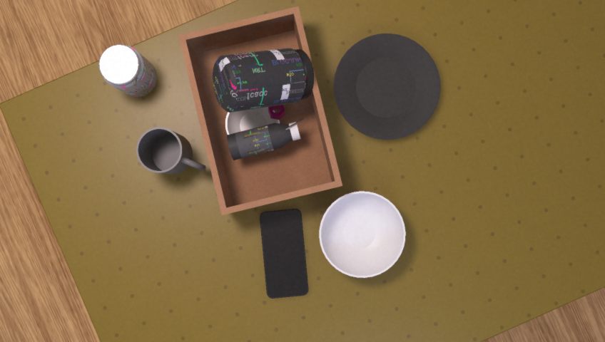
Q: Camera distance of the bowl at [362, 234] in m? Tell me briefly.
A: The bowl at [362, 234] is at a depth of 1.26 metres.
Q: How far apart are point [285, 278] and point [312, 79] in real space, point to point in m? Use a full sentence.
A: A string stretched from point [285, 278] to point [312, 79] would measure 0.36 metres.
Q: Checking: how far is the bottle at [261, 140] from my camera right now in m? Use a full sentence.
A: The photo places the bottle at [261, 140] at a depth of 1.19 metres.
